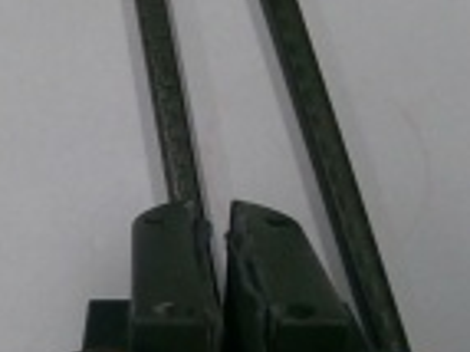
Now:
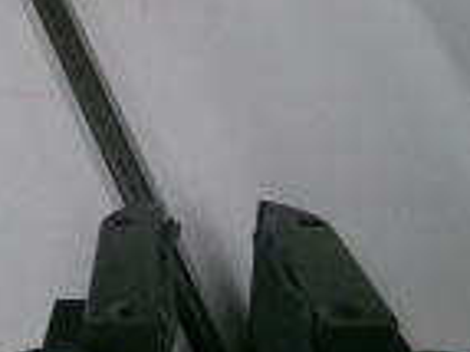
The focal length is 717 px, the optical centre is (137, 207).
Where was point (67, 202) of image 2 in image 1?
out of view
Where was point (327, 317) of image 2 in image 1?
on the gripper
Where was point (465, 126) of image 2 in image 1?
out of view
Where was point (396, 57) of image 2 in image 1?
out of view
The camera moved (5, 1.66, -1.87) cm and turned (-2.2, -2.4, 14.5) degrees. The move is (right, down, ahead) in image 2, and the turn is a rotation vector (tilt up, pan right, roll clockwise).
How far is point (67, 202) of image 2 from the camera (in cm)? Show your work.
Match in image 1: out of view, so can't triangulate
Depth ≈ 12.5 cm
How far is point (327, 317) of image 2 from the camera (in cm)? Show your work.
Match in image 1: it moves with the camera, so can't triangulate
Depth ≈ 7.1 cm
